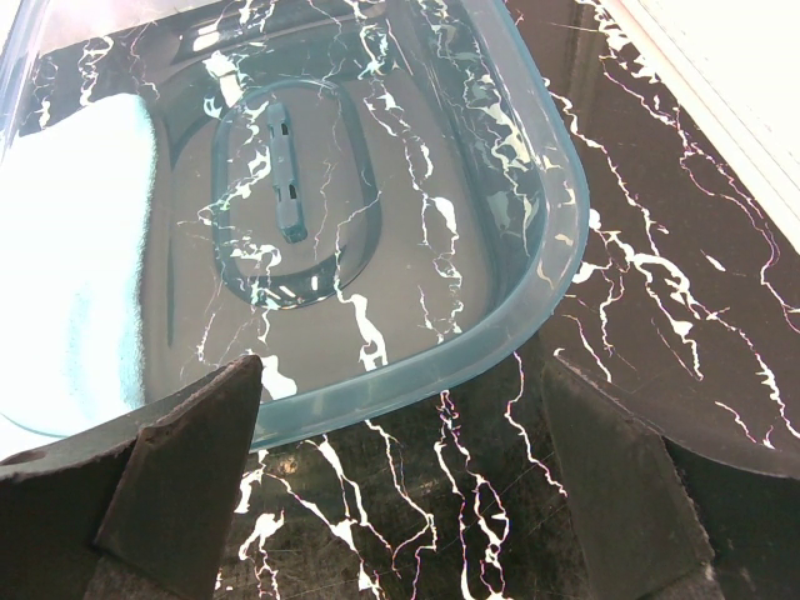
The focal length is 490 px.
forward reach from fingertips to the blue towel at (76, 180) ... 0.19 m
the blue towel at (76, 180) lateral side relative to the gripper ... left
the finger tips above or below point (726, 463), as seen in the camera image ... above
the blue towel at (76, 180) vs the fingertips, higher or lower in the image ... higher
